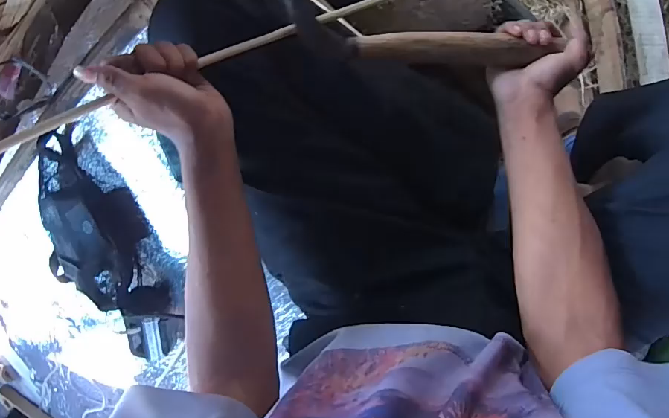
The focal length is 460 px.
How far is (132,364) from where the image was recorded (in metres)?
0.774

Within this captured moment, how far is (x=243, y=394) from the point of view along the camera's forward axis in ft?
1.109

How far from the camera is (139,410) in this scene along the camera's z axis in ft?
0.971

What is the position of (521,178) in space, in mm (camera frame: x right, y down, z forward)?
(166, -24, 381)

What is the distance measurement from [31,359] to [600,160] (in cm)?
111.1

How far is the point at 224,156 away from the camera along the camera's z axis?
36.5cm

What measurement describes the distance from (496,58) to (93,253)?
0.599 metres

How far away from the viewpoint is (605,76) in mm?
690

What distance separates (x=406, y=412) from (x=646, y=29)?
0.728 m

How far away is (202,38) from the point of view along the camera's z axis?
37.6cm

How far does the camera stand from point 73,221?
615 millimetres

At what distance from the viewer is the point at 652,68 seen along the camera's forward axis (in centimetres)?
61.3

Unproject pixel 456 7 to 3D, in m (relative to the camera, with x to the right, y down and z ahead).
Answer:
(0.174, -0.275, 0.574)

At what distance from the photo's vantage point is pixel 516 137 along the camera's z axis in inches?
15.48

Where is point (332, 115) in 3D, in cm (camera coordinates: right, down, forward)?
(-0.1, -8.6, 41.8)
